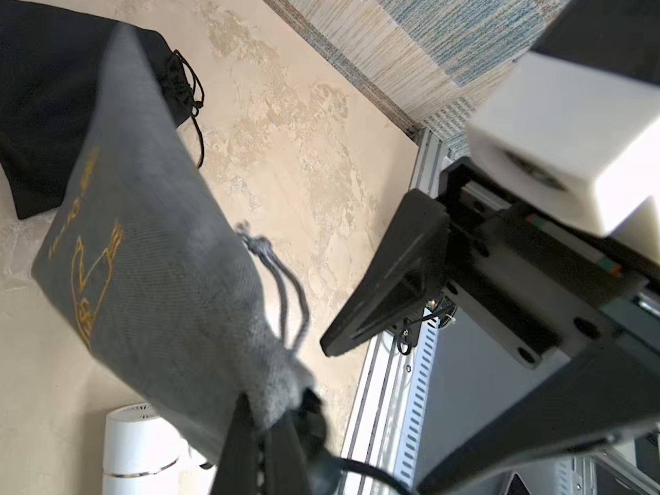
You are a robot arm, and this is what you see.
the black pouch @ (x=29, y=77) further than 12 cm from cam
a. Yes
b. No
a
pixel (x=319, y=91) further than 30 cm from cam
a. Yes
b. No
a
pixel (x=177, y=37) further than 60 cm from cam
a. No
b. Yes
a
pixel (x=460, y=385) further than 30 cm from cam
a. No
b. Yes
b
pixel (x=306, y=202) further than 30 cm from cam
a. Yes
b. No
a
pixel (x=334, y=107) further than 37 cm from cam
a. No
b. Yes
b
